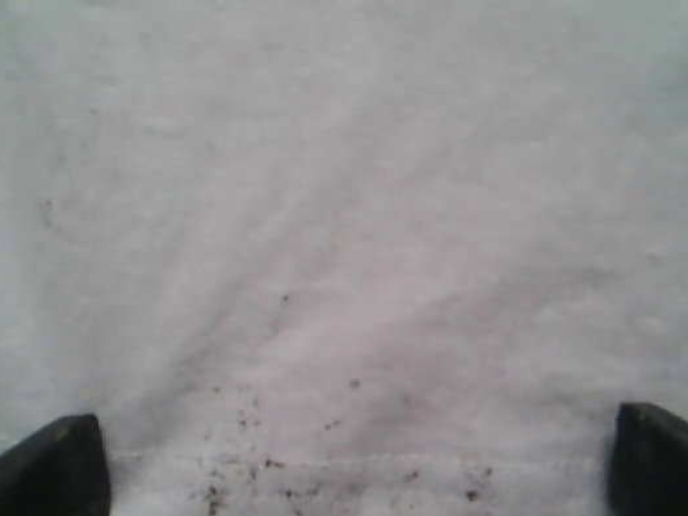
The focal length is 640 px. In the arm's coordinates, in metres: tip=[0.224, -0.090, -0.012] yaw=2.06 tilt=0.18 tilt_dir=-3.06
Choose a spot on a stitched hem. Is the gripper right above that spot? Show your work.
Stitched hem: pixel (364, 506)
Going straight down, the gripper lands at: (358, 456)
Offset right in the image ≈ 0.002 m
Offset up in the image ≈ -0.009 m
Image right, in the arm's axes = (cos(yaw), sin(yaw)) = (cos(2.06), sin(2.06)) = (-0.470, 0.883)
Image up, in the arm's axes = (-sin(yaw), cos(yaw)) = (-0.883, -0.470)
Move = offset right · image right + offset up · image up = 0.002 · (-0.470, 0.883) + (-0.009) · (-0.883, -0.470) = (0.007, 0.006) m
Target = tip + move = (0.224, -0.090) + (0.007, 0.006) = (0.231, -0.084) m
Length of the move = √(0.007² + 0.006²) = 0.009 m
Lined up (within 0.02 m)? 0.009 < 0.02, so yes
